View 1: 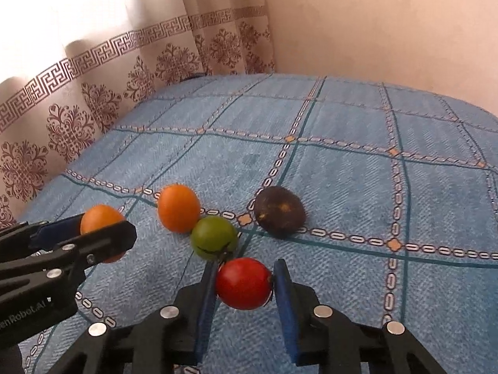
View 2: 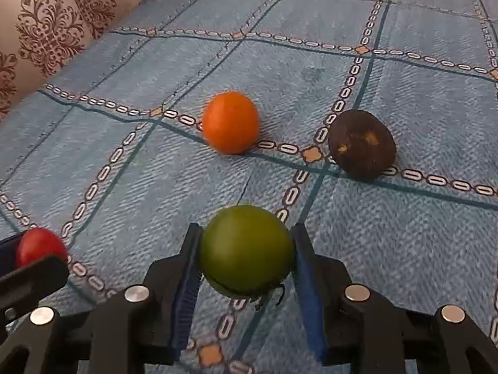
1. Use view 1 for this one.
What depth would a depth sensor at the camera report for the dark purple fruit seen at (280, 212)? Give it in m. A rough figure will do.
~0.18 metres.
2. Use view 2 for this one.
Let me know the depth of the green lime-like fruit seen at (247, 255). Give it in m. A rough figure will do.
~0.10 metres.
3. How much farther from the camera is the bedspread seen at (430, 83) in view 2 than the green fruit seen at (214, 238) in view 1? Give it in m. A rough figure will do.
0.05 metres.
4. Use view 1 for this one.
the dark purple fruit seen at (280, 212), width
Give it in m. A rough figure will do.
~0.04 metres.
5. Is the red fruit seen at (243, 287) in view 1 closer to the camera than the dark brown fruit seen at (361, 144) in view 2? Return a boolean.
True
